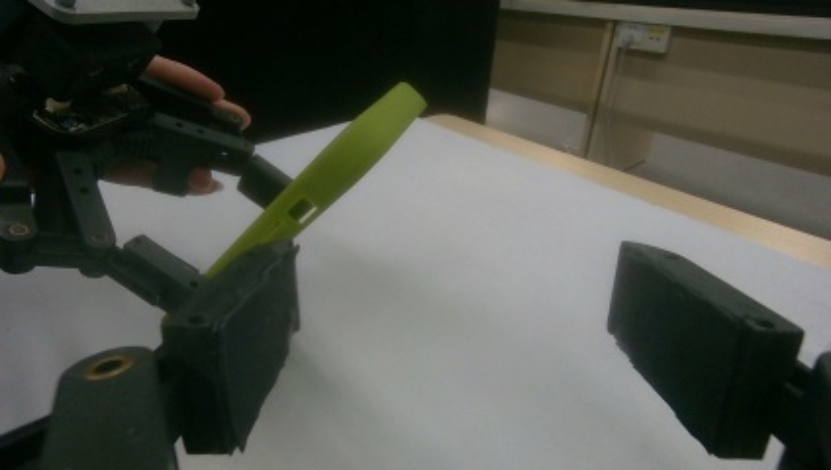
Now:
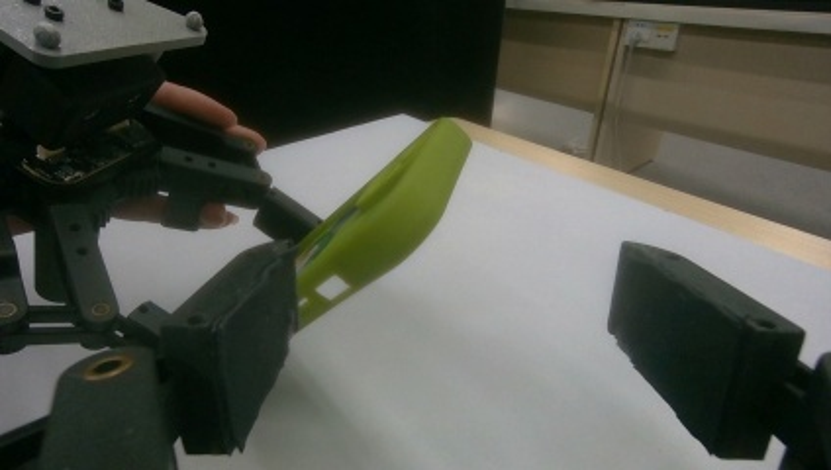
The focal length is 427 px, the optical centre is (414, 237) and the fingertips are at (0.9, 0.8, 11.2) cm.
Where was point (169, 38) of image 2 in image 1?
[166, 9]
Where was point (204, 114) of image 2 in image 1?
[195, 87]
